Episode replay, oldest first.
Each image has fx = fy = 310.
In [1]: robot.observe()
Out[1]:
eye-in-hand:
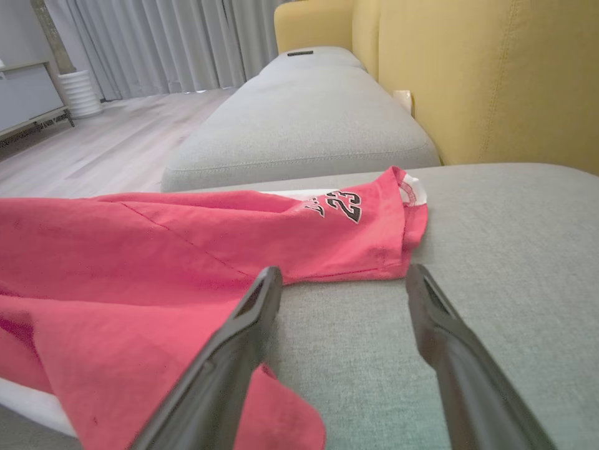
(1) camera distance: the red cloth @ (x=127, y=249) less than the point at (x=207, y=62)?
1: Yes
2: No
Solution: 1
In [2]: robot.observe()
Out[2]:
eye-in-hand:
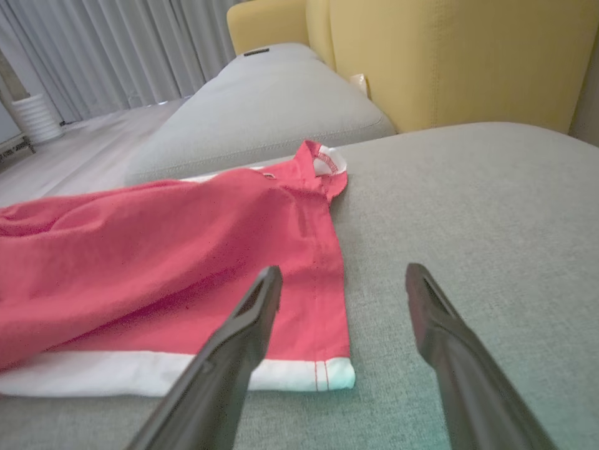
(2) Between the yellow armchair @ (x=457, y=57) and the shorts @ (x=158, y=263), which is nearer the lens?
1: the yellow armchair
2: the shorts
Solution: 2
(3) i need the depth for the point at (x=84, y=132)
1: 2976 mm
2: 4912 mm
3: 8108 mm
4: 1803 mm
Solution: 1
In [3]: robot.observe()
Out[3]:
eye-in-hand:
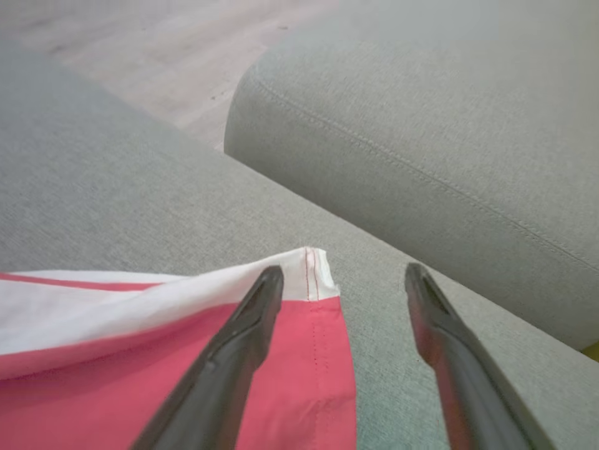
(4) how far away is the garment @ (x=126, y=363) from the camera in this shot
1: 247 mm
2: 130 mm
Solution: 2
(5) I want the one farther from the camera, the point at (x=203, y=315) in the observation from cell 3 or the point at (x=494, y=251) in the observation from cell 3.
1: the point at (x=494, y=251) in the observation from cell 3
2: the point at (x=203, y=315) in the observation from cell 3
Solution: 1
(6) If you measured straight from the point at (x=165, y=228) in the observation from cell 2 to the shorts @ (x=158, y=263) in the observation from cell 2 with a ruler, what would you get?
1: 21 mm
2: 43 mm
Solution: 1
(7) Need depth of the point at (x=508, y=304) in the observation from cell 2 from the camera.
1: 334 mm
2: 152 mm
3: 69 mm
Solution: 2
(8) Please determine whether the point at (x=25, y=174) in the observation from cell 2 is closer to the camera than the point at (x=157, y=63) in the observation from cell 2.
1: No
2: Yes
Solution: 2
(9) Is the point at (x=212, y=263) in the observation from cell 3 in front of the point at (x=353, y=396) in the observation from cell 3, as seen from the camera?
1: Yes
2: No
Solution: 2
